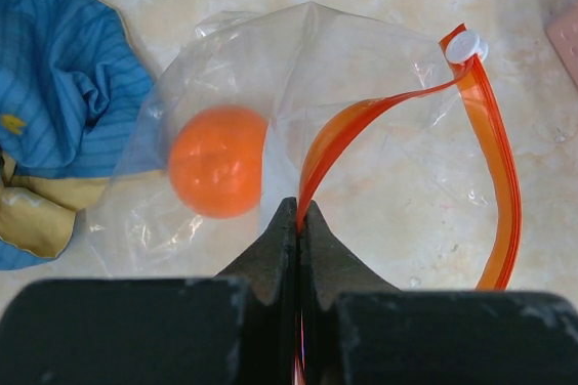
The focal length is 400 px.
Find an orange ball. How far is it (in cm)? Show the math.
Position in the image: (217, 162)
Edge pixels: (210, 217), (222, 106)
Span in the image = sqrt((222 - 210)^2 + (217 - 106)^2) = 112 px
Actual span: about 8.4 cm
Distance = focal length * actual span / span in the image = 400 * 8.4 / 112 = 30.0 cm
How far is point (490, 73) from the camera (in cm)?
33.5
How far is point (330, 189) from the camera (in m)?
0.335
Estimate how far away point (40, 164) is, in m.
0.300
